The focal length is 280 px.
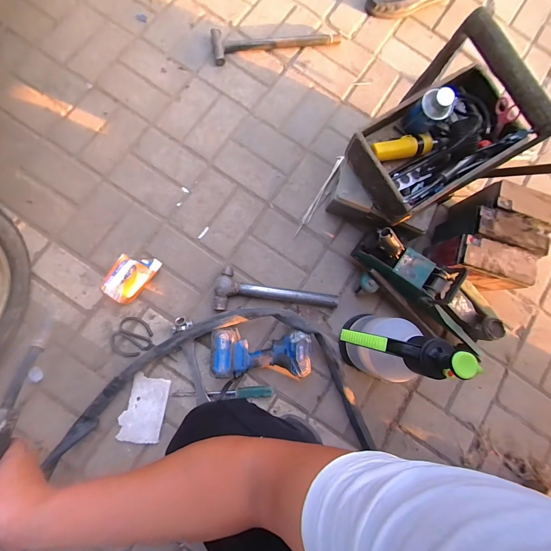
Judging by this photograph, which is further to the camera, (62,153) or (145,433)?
(62,153)

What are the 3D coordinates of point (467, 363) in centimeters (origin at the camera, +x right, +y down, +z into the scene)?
(27.6, 12.6, 40.9)

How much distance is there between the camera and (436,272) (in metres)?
0.661

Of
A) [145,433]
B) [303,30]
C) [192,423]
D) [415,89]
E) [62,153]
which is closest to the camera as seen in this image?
[192,423]

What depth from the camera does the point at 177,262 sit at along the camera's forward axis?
0.744m

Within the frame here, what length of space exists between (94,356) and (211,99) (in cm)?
75.5

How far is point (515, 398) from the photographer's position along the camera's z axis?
76.2cm

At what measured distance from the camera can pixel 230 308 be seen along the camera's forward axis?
0.735 meters

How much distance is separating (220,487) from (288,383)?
0.442 metres

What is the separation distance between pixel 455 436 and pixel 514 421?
173 millimetres

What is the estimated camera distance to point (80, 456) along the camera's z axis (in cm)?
66.4

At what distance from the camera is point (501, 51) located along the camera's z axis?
440mm

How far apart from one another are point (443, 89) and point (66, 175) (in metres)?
0.904

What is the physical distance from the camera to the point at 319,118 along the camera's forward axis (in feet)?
2.776

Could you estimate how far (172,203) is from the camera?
0.766m

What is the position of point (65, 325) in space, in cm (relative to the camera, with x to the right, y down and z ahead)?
(-50.9, 12.1, 69.2)

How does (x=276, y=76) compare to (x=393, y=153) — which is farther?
(x=276, y=76)

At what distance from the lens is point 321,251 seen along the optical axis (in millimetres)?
776

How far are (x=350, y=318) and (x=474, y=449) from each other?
1.502ft

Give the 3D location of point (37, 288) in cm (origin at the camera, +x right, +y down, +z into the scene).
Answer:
(-59.3, 3.2, 70.9)

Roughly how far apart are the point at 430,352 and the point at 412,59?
92.6 cm

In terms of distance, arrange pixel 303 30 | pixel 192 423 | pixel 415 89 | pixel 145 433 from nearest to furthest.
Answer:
pixel 192 423, pixel 415 89, pixel 145 433, pixel 303 30

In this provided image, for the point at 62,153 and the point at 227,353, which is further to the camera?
the point at 62,153
